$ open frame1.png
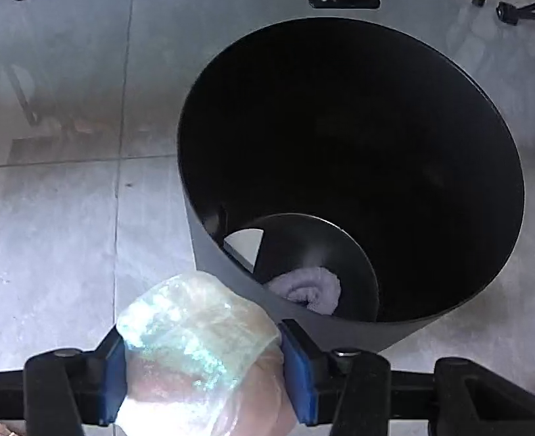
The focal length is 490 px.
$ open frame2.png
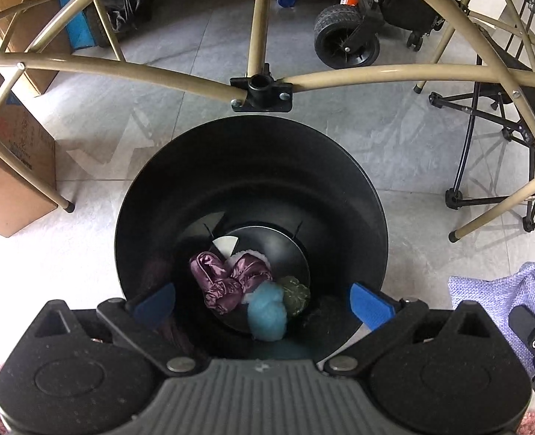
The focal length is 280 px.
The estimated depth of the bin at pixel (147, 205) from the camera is 0.238 m.
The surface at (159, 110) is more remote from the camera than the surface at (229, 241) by 0.124 m.
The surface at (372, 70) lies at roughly 0.180 m from the camera.
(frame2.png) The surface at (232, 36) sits 0.698 m from the camera.
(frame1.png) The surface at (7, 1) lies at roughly 0.709 m from the camera.
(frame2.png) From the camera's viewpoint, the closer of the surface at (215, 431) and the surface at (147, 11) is the surface at (215, 431).
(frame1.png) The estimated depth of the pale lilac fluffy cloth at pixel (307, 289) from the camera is 0.513 m.
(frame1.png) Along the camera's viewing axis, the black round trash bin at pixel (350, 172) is 0.483 m out.
